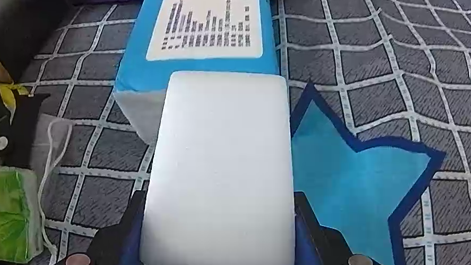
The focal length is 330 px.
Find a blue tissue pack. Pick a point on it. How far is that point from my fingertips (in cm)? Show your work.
Where the fingertips would meet: at (222, 206), depth ≈ 12.9 cm
Blue tissue pack: at (208, 19), depth ≈ 18.9 cm
Forward = object depth - fingertip depth = 18.9 - 12.9 = 6.0 cm
Right of the fingertips ≈ -0.8 cm
Down from the fingertips ≈ -9.3 cm
Straight-line distance = sqrt(forward^2 + right^2 + down^2) = sqrt(6.0^2 + (-0.8)^2 + (-9.3)^2) = 11.1 cm
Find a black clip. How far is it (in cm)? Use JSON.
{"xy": [5, 115], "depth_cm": 20.8}
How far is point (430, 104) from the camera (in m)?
0.19
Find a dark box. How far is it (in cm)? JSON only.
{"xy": [16, 19], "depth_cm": 24.7}
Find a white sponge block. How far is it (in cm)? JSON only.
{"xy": [221, 174], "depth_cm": 10.9}
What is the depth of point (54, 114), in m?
0.23
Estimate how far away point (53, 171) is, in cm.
20.2
